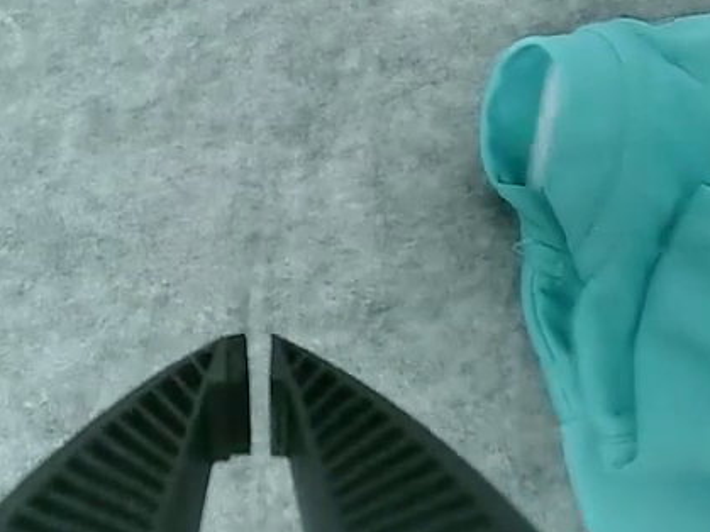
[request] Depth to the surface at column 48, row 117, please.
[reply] 25.7 cm, roughly.
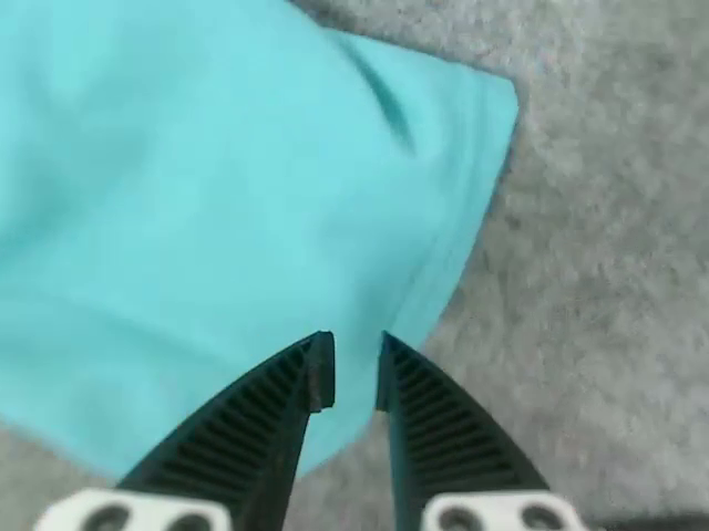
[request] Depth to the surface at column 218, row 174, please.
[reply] 14.2 cm, roughly.
